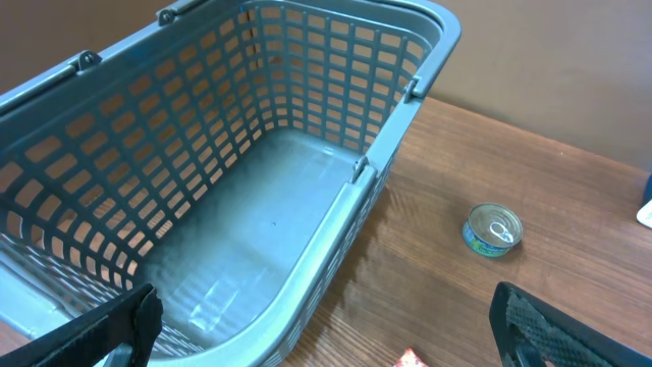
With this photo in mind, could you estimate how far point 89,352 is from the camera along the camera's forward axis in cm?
6.8

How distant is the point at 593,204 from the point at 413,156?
0.30 m

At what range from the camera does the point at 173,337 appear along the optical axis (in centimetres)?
34.1

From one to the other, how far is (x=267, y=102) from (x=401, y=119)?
1.137 feet

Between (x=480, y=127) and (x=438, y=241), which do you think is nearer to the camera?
(x=438, y=241)

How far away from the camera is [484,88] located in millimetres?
655

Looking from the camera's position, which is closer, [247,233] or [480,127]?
[247,233]

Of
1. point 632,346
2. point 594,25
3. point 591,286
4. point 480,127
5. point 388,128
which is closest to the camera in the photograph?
point 388,128

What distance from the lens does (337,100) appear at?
1.671 feet

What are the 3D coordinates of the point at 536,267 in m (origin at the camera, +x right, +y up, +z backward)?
(0.299, -0.119, -0.467)

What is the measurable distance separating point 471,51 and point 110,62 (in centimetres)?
58.6

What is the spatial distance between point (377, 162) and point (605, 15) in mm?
517

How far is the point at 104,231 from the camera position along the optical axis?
0.37 metres

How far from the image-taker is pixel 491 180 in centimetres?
56.7

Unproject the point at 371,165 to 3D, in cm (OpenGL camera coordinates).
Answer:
(2.9, 1.2, -21.7)

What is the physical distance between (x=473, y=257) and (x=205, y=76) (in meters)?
0.45

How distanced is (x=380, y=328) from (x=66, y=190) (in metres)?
0.38

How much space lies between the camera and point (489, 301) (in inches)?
17.25

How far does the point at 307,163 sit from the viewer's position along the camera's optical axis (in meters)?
0.56

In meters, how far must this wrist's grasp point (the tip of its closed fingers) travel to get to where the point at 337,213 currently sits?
0.10

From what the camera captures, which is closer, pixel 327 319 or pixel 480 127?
pixel 327 319

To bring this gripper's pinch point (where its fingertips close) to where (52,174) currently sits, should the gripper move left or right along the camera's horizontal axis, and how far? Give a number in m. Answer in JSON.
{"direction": "left", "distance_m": 0.254}

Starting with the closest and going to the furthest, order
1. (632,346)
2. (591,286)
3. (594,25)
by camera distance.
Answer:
(632,346)
(591,286)
(594,25)

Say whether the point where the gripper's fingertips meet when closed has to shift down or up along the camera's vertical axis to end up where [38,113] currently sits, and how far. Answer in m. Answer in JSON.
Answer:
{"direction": "up", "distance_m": 0.094}

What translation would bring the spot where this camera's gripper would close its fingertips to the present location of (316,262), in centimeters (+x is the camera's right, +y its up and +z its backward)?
(-0.4, -0.7, -7.7)

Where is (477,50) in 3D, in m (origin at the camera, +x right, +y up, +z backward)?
(0.282, 0.251, -0.614)

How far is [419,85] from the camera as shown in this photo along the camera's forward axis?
268 mm
